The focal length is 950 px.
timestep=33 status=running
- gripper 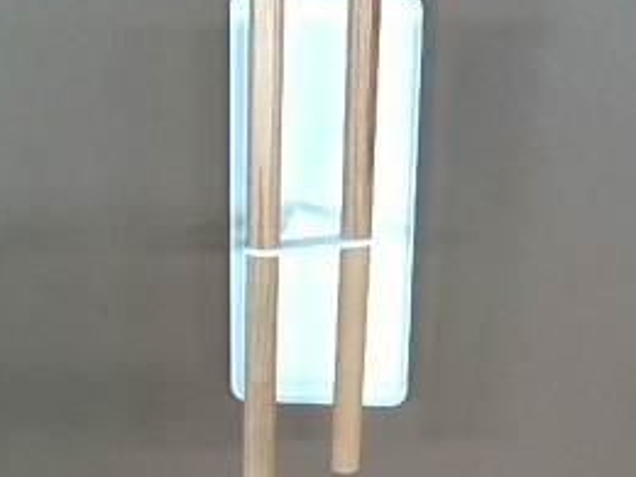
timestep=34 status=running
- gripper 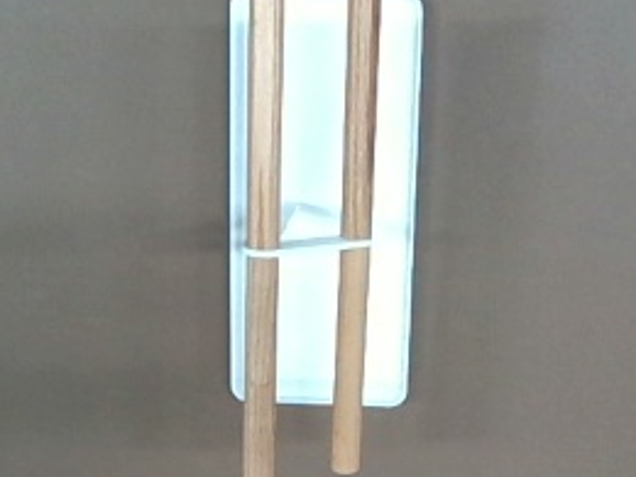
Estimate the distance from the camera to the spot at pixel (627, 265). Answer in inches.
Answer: 21.6
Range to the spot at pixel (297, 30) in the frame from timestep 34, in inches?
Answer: 20.8
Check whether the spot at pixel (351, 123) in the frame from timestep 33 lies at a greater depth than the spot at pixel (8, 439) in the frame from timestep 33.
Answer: No
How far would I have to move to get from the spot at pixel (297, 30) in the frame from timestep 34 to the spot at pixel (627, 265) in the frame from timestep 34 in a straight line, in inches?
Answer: 9.2
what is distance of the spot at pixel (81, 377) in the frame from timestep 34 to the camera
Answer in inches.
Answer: 23.0
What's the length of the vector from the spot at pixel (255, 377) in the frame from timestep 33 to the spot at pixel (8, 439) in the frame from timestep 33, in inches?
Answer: 9.2
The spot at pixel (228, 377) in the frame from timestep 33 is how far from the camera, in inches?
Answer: 22.8
